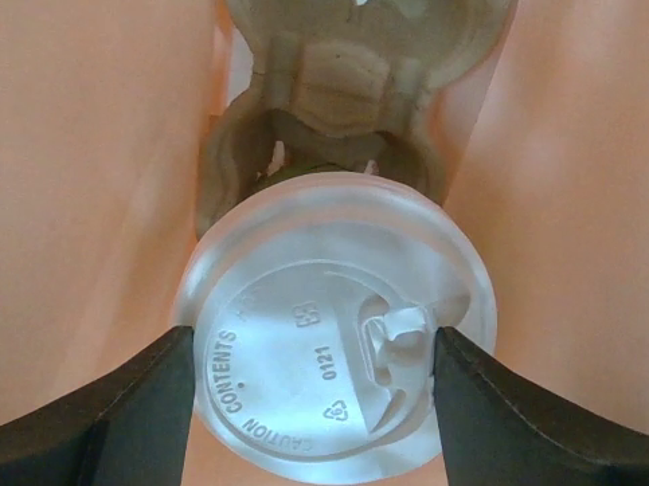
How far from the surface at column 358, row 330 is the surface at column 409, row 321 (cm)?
1.3
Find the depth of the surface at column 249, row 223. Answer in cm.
13.3
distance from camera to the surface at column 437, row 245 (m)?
0.135
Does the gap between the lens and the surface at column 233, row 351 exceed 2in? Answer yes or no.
Yes
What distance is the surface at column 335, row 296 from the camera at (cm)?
13.6
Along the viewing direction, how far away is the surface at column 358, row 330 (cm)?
13.9
